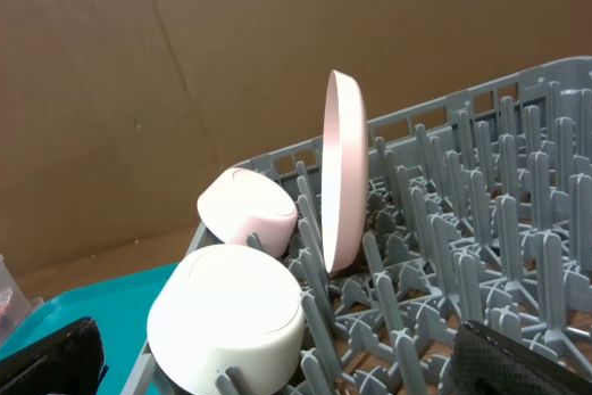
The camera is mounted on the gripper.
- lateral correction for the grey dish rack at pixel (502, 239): right
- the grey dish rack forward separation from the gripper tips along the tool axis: 184 millimeters
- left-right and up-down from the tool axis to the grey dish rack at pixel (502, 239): 180 millimeters to the right, 77 millimeters down
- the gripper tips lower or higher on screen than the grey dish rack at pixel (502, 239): lower
